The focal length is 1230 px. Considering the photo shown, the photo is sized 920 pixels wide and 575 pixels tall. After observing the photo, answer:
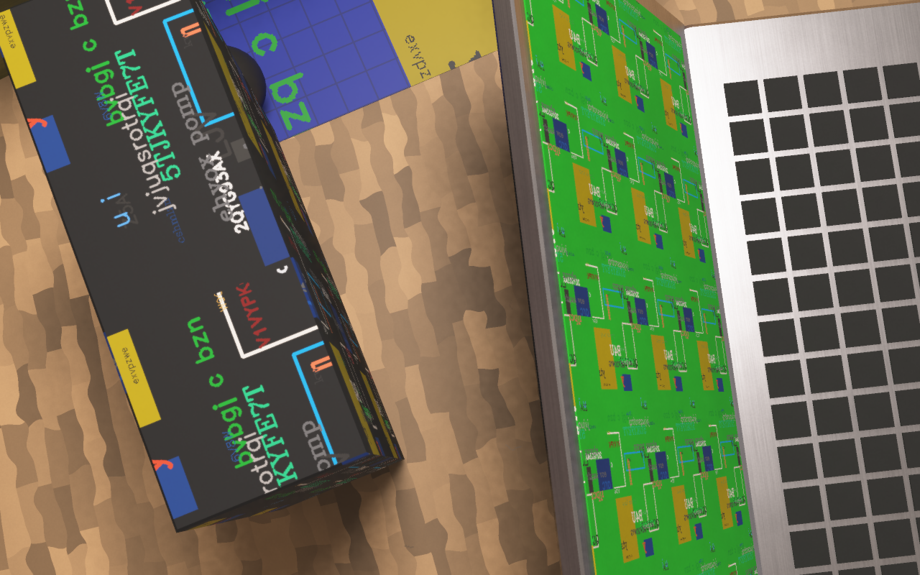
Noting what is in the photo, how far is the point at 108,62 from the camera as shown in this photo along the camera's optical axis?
377mm

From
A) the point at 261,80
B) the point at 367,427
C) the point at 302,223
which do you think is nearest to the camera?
the point at 367,427

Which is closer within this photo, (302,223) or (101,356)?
(302,223)

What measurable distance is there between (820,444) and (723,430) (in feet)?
0.18

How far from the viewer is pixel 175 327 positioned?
36.5 cm

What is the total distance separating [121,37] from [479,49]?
250 mm

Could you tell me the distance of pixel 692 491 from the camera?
0.48 m

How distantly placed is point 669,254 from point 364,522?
0.613 ft

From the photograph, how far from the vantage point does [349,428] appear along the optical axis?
0.36m

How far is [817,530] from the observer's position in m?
0.55

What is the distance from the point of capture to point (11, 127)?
23.36 inches

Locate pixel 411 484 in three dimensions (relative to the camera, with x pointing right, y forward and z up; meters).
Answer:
(-0.022, 0.568, -0.091)

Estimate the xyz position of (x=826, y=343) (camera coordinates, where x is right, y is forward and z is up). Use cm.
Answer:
(16.8, 56.4, -2.5)

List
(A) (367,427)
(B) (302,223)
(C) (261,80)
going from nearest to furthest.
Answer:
(A) (367,427) → (B) (302,223) → (C) (261,80)

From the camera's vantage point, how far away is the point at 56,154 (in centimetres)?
37.3

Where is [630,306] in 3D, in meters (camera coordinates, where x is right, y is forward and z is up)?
(0.063, 0.454, -0.007)

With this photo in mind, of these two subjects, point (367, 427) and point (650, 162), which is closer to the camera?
point (367, 427)

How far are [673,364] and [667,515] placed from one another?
6.4 cm

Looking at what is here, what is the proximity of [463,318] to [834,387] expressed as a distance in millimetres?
173

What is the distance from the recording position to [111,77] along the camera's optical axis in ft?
1.24

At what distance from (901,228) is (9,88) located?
42.8 centimetres

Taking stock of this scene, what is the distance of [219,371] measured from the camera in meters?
0.36

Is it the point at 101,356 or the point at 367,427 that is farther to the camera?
the point at 101,356
